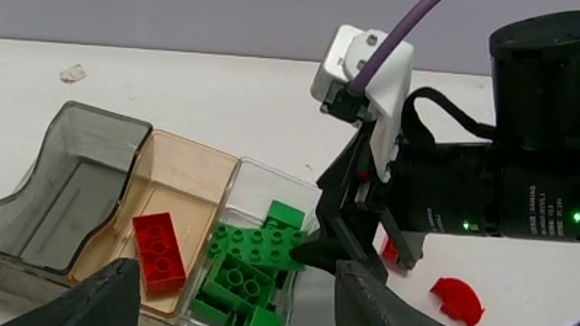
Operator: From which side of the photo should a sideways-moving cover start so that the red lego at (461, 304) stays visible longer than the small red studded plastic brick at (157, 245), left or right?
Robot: left
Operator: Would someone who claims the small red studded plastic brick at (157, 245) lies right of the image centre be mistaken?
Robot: yes
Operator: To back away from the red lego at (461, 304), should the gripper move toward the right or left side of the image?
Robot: left
